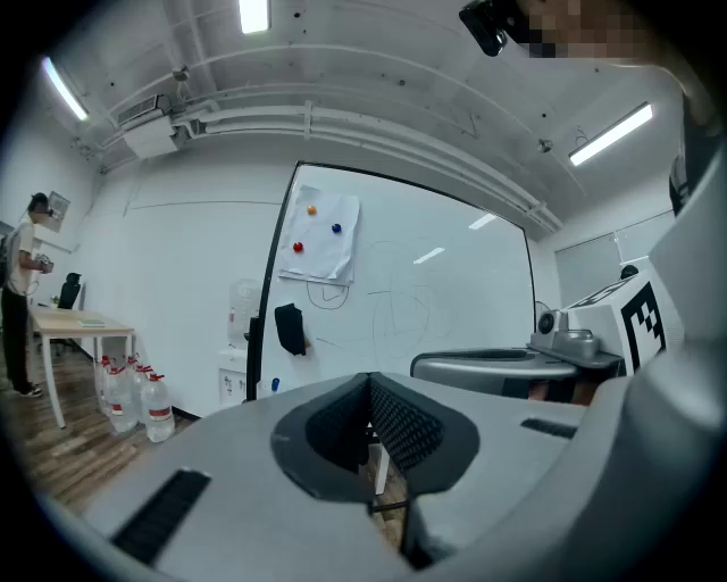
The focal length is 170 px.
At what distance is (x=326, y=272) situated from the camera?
1.611 feet

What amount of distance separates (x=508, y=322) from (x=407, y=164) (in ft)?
6.08

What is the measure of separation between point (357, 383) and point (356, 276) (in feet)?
1.40

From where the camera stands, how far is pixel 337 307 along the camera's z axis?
1.595 feet

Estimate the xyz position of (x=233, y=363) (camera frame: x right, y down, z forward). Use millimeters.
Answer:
(-864, 485, 916)

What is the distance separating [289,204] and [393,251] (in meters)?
0.38

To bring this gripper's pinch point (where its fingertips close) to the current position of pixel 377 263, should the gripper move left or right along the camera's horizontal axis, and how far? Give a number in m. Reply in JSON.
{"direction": "right", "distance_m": 0.032}

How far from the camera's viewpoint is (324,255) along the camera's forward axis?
49.9 centimetres

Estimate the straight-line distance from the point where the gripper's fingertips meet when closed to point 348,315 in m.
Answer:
0.38

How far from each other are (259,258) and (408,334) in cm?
134.4

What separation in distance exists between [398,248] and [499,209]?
2256 mm

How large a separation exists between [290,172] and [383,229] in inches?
64.18

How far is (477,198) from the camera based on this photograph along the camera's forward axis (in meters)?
1.73

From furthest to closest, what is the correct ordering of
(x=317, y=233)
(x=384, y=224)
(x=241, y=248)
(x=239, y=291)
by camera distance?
(x=241, y=248)
(x=239, y=291)
(x=384, y=224)
(x=317, y=233)

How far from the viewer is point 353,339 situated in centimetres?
48.1

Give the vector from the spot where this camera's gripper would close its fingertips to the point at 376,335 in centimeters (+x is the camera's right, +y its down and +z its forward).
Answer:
(2.7, 8.4, 38.5)

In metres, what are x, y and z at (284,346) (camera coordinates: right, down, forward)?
(-0.204, 0.144, 0.402)

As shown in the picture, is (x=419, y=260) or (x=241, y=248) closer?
(x=419, y=260)

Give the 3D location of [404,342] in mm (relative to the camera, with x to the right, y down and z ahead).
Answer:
(124, 164, 508)

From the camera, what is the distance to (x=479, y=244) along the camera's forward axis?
2.097 ft

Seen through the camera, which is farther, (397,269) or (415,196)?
(415,196)

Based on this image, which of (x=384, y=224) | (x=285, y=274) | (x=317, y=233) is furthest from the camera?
(x=384, y=224)

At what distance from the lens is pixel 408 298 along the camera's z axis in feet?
1.75

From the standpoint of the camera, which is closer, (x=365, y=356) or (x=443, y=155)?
(x=365, y=356)

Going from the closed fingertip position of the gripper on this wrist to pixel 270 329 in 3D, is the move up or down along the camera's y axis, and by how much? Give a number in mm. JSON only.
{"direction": "down", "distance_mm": 57}

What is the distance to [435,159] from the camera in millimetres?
1412

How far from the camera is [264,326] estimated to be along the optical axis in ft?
1.43
